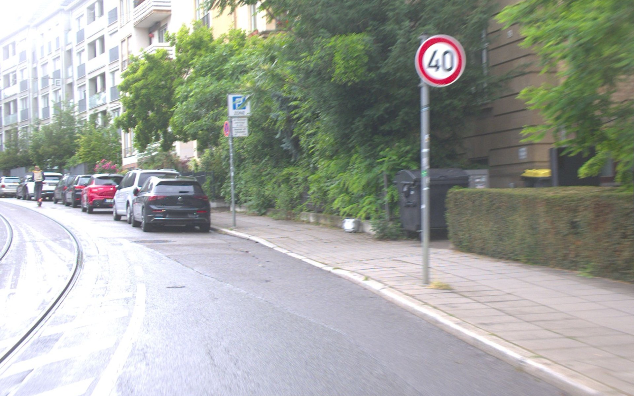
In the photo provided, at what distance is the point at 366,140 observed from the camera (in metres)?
23.9

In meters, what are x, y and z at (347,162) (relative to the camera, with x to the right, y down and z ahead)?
(0.80, -0.76, 27.96)

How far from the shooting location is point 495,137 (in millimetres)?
26728

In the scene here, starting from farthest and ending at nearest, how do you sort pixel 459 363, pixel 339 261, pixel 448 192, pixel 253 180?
1. pixel 253 180
2. pixel 448 192
3. pixel 339 261
4. pixel 459 363

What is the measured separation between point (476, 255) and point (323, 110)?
7.31 m

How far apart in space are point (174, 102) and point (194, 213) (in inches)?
597

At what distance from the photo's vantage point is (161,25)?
6625cm

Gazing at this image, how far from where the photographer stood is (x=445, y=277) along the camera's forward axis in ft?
52.4

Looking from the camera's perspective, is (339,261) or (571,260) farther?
(339,261)

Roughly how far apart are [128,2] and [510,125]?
50.9m

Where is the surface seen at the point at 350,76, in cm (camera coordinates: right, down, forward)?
(72, -234, 2256)

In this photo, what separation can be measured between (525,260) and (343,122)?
915 centimetres

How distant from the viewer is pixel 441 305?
12.9 meters

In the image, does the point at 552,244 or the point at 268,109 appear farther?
the point at 268,109

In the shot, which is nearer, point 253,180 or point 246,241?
point 246,241

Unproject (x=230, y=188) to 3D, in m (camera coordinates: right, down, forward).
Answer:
(-3.20, -0.21, 42.90)

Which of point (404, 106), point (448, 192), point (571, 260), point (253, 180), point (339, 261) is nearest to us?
point (571, 260)

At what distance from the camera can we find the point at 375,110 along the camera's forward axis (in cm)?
2453

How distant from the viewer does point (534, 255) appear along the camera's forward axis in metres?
15.5

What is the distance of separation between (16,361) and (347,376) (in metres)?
3.05

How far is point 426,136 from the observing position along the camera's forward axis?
79.1ft

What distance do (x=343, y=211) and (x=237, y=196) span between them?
46.5ft

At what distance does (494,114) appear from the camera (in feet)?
86.7
